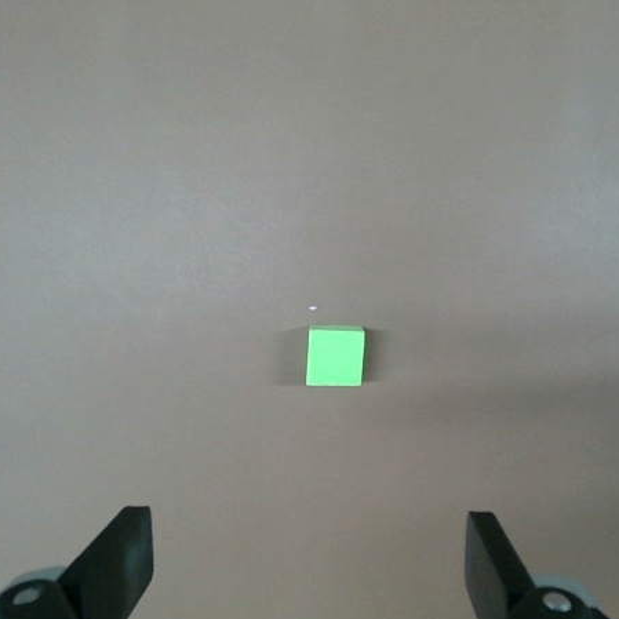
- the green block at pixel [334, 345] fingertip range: 41 centimeters
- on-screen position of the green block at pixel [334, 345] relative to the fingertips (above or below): above
